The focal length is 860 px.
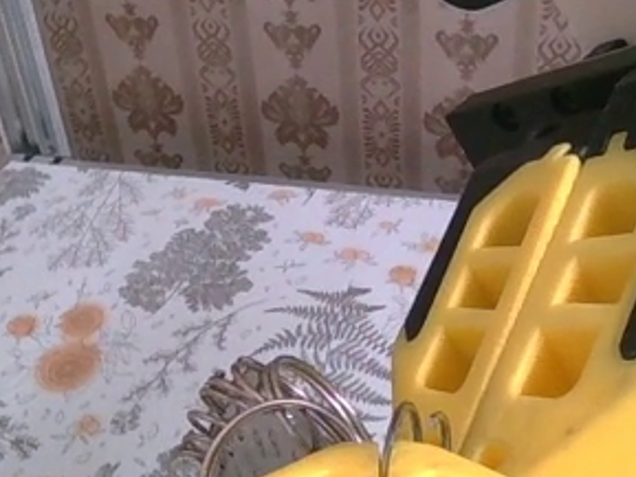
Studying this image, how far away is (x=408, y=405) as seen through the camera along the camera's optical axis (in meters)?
0.125

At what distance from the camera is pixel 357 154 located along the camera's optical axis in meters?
0.741

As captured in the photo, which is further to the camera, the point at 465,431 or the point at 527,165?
the point at 527,165

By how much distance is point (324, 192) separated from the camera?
26.48 inches

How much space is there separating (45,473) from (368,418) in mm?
177

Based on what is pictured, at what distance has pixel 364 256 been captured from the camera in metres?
0.605

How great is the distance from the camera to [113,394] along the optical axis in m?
0.520

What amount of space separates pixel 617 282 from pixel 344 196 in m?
0.557

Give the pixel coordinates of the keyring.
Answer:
[406, 427]

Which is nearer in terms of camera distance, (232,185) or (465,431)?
(465,431)

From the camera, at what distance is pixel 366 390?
50.7 centimetres

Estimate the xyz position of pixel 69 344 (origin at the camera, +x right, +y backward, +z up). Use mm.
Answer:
(-157, -558, -66)

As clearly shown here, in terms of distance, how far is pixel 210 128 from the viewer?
76.6 cm

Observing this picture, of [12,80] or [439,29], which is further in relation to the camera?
[12,80]

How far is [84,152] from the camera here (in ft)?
2.703

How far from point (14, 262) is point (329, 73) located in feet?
0.925

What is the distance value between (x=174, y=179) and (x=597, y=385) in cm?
62.4

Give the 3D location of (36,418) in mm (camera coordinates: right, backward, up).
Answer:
(-161, -509, -103)
